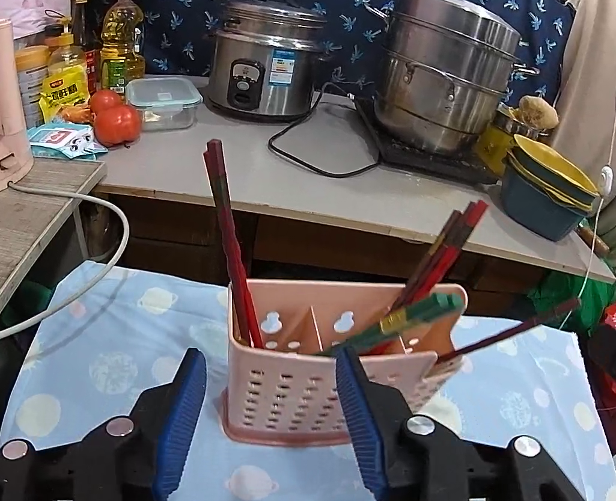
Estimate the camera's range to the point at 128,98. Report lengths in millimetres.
613
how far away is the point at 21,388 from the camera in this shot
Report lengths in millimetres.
266
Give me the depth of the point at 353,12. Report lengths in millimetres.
849
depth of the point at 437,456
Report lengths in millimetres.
65
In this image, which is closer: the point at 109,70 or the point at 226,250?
point at 226,250
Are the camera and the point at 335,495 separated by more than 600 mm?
Nope
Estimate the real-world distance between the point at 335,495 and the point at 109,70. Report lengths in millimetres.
884
